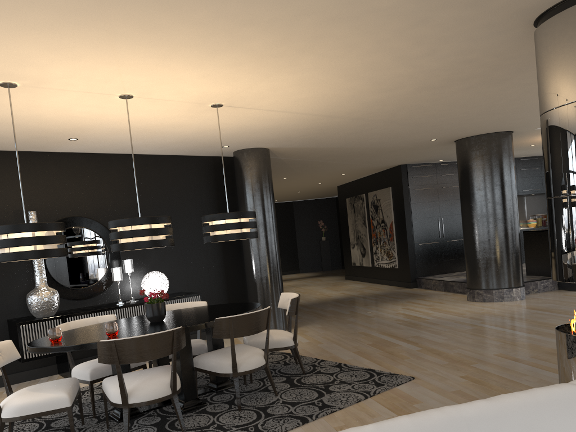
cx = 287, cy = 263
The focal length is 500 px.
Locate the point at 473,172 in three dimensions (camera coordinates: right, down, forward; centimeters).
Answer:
(305, -148, 813)

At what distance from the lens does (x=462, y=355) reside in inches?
203

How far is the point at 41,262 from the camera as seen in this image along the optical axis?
5.65 meters

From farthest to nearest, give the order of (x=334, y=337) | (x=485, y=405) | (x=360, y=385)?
(x=334, y=337)
(x=360, y=385)
(x=485, y=405)

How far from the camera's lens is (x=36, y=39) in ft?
9.89

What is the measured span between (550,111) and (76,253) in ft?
17.7

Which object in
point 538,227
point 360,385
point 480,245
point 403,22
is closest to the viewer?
point 403,22

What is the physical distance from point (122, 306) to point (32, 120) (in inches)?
92.1

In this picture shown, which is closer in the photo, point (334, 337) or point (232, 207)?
point (334, 337)

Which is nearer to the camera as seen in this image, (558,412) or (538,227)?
(558,412)

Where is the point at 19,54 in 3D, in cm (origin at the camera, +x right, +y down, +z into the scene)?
(-173, -135, 320)

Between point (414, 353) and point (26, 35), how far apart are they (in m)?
4.48

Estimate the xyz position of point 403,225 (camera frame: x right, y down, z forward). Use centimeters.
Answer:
(256, -84, 1104)

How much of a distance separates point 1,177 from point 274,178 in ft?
20.4

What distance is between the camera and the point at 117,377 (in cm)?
386

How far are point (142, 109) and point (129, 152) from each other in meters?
2.10

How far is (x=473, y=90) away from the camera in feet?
17.2

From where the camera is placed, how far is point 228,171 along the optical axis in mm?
7709

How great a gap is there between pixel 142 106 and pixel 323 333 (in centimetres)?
387

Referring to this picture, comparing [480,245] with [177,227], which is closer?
[177,227]

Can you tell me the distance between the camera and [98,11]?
2745 millimetres

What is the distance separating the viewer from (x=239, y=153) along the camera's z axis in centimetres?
726

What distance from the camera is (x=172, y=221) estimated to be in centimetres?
711
